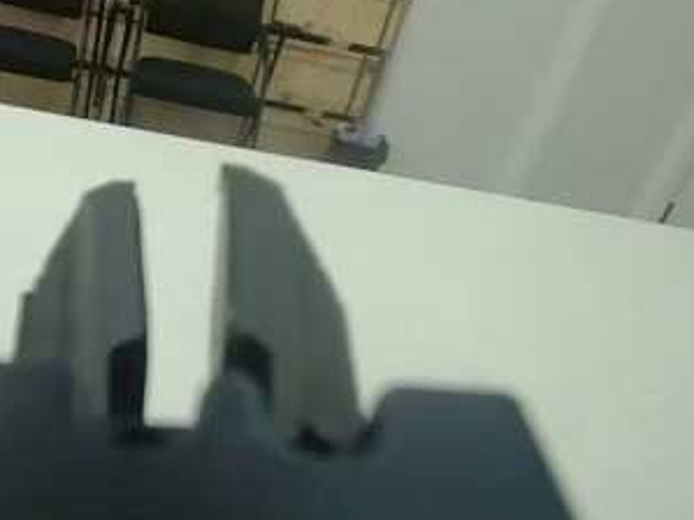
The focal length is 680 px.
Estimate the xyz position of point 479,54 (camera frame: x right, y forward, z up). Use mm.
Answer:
(535, 3068, 860)

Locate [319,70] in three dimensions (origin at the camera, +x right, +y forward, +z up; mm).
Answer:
(-123, 3118, 849)

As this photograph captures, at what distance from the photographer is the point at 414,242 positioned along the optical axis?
0.583 metres

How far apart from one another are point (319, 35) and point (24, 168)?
2.728 meters

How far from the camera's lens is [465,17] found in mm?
3047

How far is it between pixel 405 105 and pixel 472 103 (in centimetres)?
28.7

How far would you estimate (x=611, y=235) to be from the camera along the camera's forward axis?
770mm

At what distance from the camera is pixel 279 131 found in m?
3.179

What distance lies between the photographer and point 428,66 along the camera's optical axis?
3.161 metres

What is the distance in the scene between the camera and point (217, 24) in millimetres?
2746

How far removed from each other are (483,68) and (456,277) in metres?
2.698

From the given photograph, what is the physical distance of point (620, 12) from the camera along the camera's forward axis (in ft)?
9.225

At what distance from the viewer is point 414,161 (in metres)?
3.292

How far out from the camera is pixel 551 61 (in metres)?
2.960

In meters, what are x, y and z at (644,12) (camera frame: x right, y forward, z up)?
(1.045, 2.793, 0.898)

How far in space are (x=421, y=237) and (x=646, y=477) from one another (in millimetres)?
264
